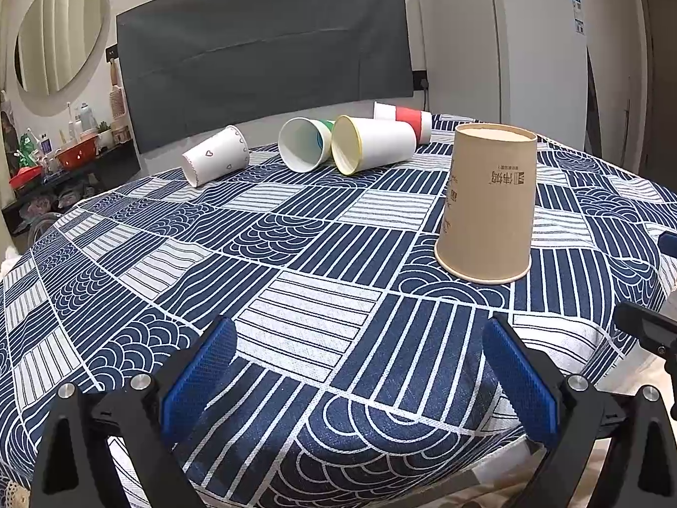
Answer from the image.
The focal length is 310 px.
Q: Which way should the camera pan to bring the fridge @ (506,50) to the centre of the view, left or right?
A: right
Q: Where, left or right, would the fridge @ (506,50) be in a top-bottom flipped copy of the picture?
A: right
